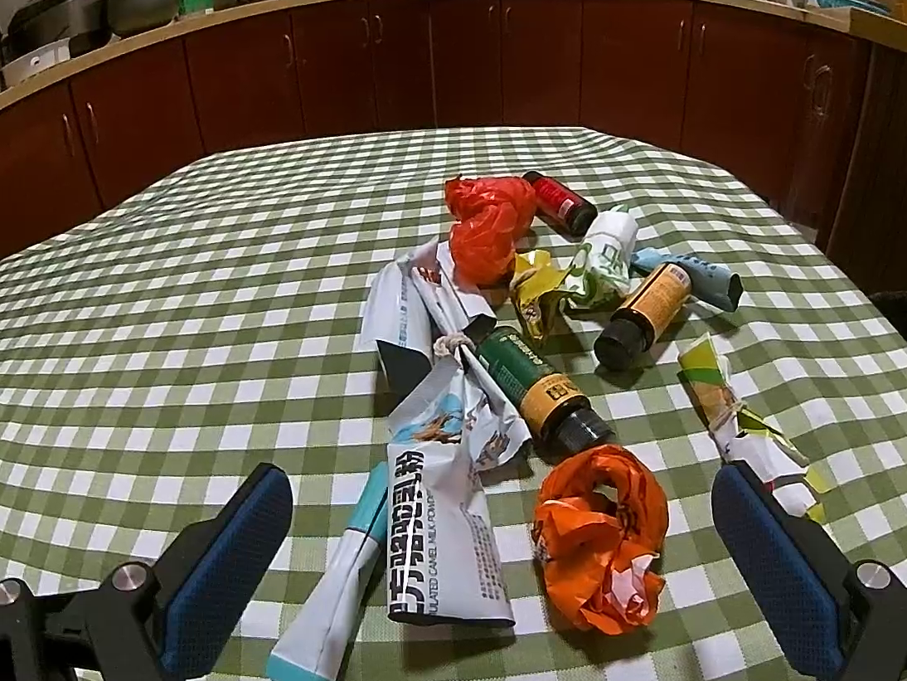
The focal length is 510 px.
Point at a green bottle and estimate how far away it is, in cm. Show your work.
Location: (540, 384)
Opposite edges: (515, 407), (566, 375)
Size in the image = √((566 - 515)² + (407 - 375)²) = 60 px
Actual size ≈ 2.3 cm
Distance from the camera = focal length · actual size / size in the image = 510 · 2.3 / 60 = 19.6 cm
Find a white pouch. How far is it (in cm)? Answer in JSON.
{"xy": [441, 529], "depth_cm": 13.8}
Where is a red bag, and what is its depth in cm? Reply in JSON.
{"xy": [491, 226], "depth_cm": 26.2}
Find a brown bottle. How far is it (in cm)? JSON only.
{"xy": [648, 313], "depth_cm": 22.7}
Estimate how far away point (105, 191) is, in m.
0.941
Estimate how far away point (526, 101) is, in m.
1.873
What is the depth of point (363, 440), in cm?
20.2
